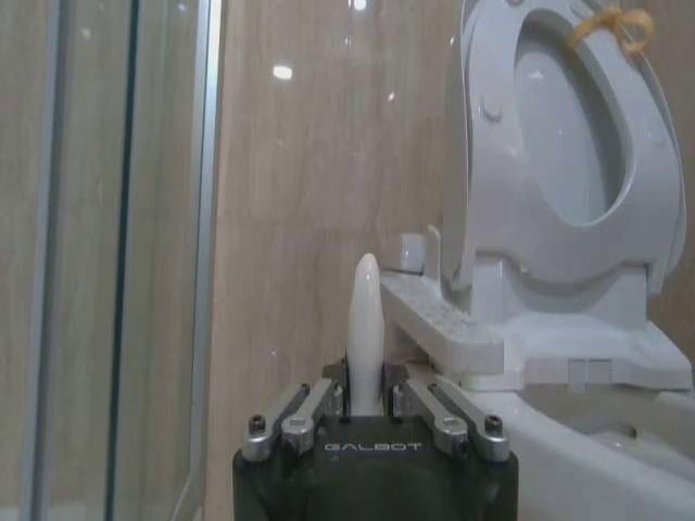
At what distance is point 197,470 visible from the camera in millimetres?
734

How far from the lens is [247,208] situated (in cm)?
78.4

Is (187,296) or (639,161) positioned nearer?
(639,161)

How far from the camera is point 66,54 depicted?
35.0 centimetres

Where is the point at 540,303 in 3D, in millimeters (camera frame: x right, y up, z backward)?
(305, -43, -569)

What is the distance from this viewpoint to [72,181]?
1.141 feet

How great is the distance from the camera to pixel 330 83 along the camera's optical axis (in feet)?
2.727

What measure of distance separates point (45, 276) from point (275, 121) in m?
0.558

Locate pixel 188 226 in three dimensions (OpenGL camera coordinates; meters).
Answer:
(-0.331, 0.064, -0.708)

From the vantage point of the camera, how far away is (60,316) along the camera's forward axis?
33.6 cm

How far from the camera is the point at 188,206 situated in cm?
70.6

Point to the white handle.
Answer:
(366, 320)

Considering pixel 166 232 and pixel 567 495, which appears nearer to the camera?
pixel 567 495

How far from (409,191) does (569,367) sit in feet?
1.518

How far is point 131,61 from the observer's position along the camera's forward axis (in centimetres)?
42.0

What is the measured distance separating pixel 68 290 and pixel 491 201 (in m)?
0.521

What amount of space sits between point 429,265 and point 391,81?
0.415 m

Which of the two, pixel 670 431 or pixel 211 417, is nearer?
pixel 670 431
